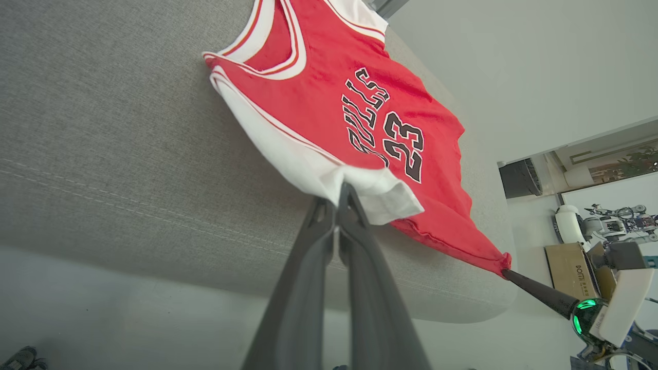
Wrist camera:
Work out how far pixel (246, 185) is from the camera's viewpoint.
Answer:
227 mm or so.
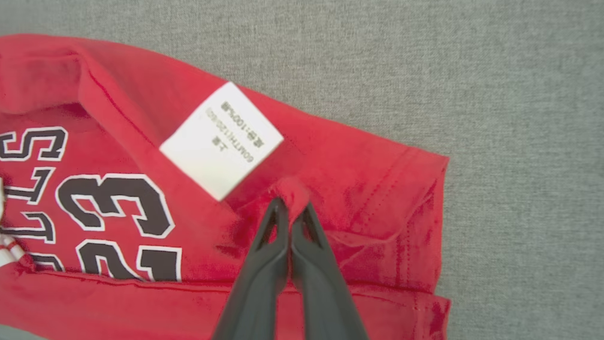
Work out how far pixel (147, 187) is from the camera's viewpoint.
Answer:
161 mm or so.
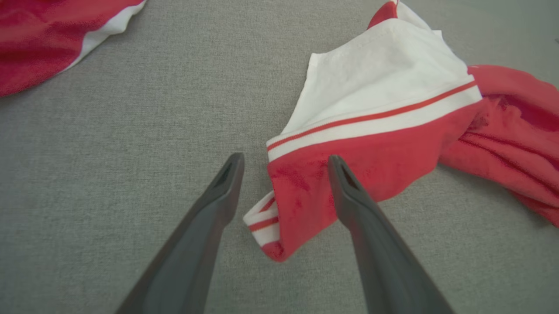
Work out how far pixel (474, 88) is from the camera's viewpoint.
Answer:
144 mm or so.
